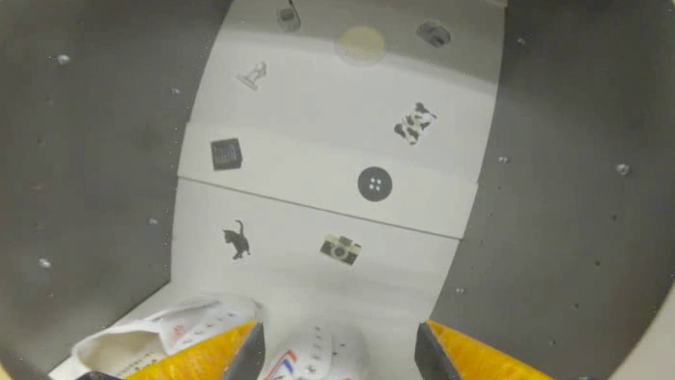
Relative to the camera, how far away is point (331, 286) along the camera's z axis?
0.377 m

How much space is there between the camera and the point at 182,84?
31.8 cm

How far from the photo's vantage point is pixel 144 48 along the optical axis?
8.90 inches

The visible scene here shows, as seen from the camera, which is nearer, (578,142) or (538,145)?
(578,142)

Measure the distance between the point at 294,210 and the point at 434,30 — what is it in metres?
0.322

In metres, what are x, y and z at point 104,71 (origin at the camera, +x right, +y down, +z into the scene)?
(-0.198, -0.120, 0.189)

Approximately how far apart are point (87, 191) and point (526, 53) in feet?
1.548

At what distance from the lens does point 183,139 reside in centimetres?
36.3

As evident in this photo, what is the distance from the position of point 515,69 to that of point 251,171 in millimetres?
349

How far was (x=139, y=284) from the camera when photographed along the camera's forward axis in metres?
0.315

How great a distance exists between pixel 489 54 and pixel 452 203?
0.773 ft

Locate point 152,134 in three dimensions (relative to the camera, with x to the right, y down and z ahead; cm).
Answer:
(-20.3, -7.2, 29.4)

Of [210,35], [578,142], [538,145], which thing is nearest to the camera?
[578,142]

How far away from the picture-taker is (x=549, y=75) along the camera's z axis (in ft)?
0.720

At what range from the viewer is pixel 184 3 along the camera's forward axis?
0.244 m

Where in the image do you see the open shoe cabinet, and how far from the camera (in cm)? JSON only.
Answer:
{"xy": [81, 143], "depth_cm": 19.1}

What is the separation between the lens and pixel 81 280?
20.9 centimetres

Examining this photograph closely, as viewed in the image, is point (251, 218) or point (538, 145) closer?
point (538, 145)
